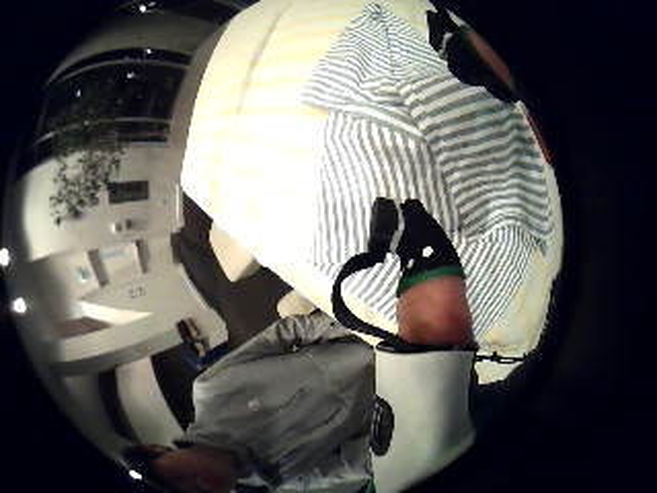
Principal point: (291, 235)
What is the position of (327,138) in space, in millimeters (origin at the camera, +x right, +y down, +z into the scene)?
(48, -129, 188)

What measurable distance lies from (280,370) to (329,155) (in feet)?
1.584

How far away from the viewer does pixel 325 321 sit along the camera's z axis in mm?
465

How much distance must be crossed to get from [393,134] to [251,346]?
583mm

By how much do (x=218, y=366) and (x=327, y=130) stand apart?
611 mm

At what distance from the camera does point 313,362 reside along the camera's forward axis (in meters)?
0.355

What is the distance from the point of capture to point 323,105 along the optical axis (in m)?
0.177

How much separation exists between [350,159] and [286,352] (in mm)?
526

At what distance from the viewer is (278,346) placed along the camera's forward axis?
429 mm

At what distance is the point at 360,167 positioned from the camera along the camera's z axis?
172 mm

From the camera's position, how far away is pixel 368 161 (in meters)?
0.164

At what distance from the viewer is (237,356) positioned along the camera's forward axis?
38.3 cm

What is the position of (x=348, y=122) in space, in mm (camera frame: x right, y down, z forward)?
(70, -141, 163)

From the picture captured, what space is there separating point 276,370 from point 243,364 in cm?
9.5

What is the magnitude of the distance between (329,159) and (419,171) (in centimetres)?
11.1

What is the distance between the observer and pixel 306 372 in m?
0.324

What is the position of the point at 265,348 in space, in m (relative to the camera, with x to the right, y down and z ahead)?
(-0.078, 0.343, 0.416)

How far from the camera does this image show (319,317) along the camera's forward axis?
1.573 ft
